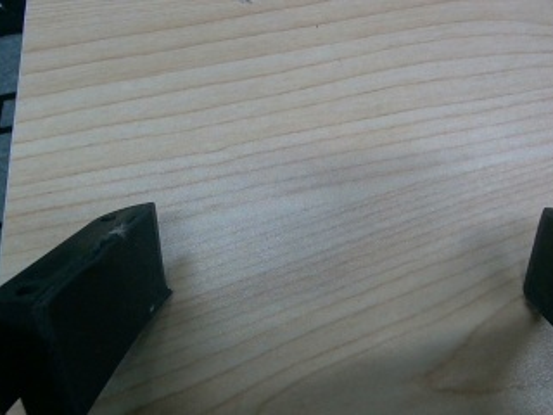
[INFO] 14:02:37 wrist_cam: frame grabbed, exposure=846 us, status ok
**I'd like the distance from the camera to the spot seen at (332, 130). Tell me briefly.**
Around 5.4 in.

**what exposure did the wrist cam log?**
846 us

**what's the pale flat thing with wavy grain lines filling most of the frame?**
a wooden board or tabletop

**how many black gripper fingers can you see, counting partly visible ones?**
There are two black gripper fingers.

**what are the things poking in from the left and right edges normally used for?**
gripping and holding objects

